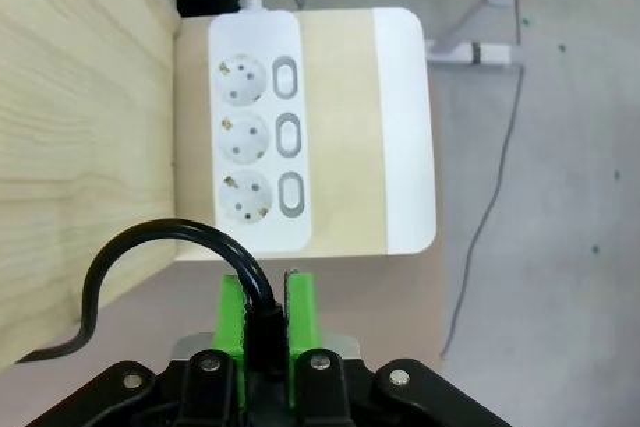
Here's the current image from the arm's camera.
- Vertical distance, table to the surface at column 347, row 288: 0 millimetres
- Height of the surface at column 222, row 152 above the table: 85 millimetres
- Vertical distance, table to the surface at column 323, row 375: 339 millimetres
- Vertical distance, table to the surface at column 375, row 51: 47 millimetres
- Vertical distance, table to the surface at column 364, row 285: 0 millimetres
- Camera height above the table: 443 millimetres
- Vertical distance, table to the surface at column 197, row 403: 347 millimetres
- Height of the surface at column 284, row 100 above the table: 87 millimetres
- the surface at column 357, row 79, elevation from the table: 47 millimetres
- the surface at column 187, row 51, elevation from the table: 44 millimetres
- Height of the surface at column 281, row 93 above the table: 86 millimetres
